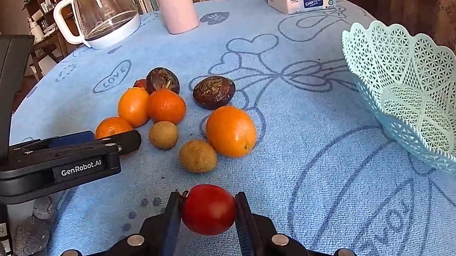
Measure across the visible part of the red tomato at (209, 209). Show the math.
Real size ≈ 2.6 cm
Opposite edges: (203, 234), (215, 185)
Size in the image = √((215 - 203)² + (234 - 185)²) = 50 px
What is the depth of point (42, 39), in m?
1.576
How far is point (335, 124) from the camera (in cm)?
16.9
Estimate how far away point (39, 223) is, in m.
0.135
